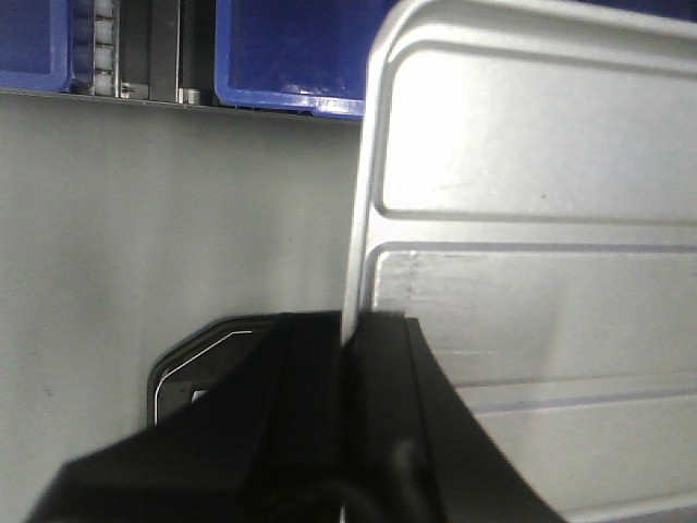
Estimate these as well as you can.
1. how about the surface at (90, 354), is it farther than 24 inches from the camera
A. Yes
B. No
A
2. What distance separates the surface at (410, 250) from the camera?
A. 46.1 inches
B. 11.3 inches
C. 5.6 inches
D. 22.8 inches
C
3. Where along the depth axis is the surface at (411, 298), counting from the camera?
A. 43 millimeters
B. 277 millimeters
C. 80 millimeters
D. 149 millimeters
D
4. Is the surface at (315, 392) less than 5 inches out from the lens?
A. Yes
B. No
A
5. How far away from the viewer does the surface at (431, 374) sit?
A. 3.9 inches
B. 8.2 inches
A
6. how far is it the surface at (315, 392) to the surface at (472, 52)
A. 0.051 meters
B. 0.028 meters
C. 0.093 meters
C
